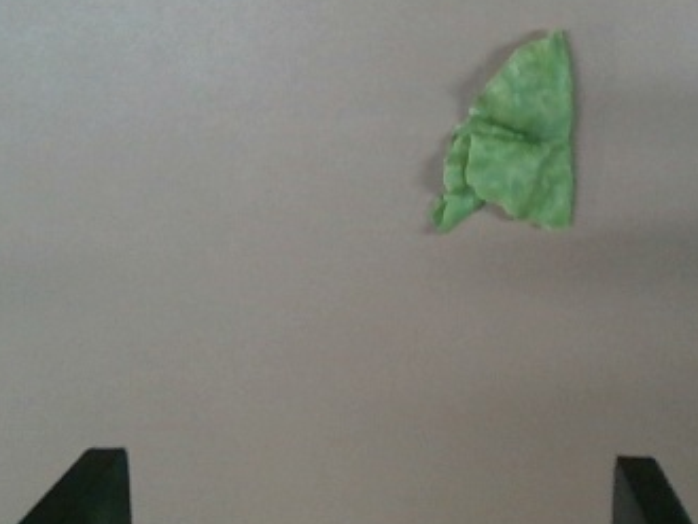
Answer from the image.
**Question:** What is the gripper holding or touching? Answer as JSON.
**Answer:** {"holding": null, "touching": null}

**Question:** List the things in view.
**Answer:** Crumpled green leafy piece, plain surface, two dark gripper fingers

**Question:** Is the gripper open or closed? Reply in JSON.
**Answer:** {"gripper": "open"}

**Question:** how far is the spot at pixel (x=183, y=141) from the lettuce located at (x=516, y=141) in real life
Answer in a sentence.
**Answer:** The direct distance between the lettuce located at (x=516, y=141) and the spot at pixel (x=183, y=141) works out to 19.9 centimetres.

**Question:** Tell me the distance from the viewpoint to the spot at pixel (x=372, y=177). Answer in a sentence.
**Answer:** The image puts the spot at pixel (x=372, y=177) at a depth of 49.7 centimetres.

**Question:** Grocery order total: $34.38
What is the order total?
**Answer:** The grocery order total is $34.38.

